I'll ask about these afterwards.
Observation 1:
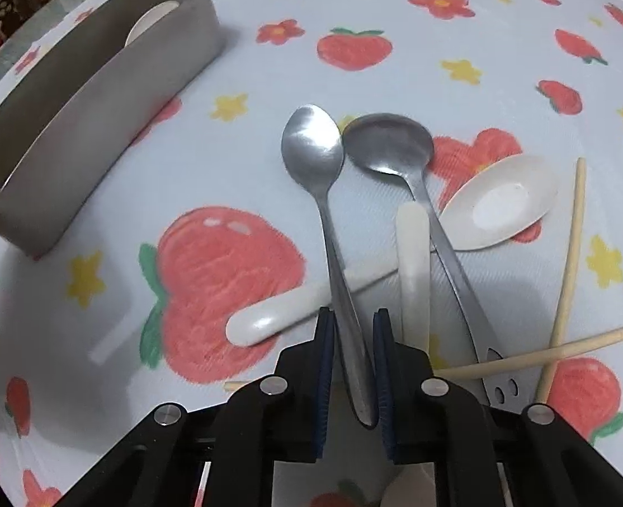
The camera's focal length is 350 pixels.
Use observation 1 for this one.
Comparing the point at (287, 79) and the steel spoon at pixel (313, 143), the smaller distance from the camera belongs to the steel spoon at pixel (313, 143).
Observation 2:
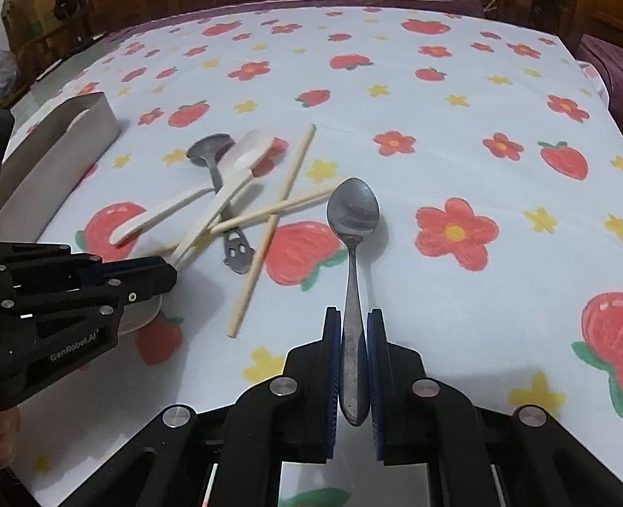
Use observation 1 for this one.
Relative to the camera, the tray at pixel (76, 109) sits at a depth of 14.0 centimeters.
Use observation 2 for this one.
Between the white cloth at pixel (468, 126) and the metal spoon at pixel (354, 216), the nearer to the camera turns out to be the metal spoon.
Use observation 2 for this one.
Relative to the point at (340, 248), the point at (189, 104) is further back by 14.9 centimeters.
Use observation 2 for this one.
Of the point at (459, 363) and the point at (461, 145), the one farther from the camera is the point at (461, 145).
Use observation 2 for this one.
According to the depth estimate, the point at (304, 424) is 7.4 centimeters from the camera.
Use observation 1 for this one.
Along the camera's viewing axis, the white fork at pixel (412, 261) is 13.0 centimeters out.
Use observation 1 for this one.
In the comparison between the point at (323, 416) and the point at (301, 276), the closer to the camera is the point at (323, 416).
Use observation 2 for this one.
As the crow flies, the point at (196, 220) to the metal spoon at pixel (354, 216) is 12.4 centimeters.
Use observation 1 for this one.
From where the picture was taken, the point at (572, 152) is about 14.7 centimeters away.
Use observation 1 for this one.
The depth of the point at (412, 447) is 6.6 centimeters.
